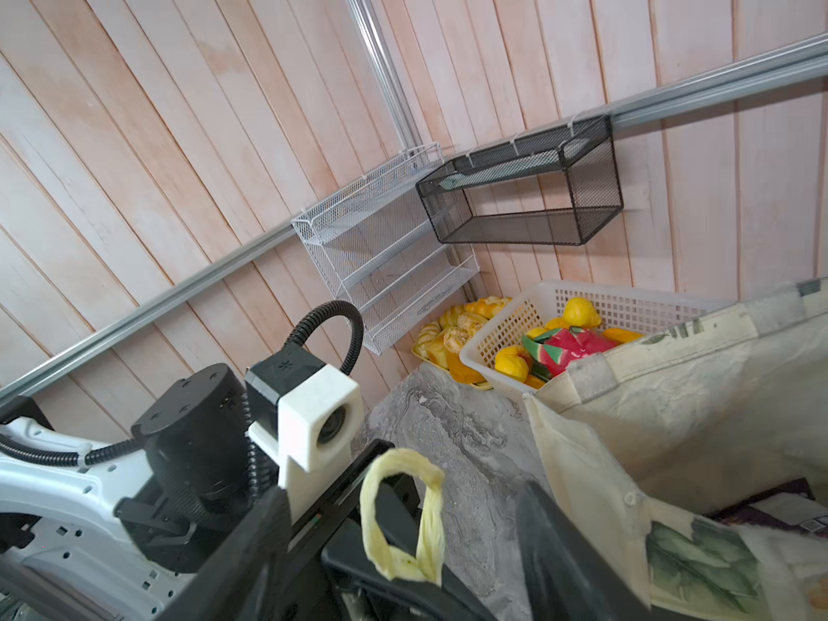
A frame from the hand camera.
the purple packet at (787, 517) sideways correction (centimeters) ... right by 36.4
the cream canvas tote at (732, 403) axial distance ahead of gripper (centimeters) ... 17.8
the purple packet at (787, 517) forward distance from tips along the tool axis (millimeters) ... 140
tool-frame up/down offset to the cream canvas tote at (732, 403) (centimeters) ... down by 12.9
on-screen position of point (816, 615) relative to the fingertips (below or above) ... below
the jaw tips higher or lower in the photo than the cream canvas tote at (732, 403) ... lower
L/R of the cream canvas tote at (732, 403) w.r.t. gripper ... right
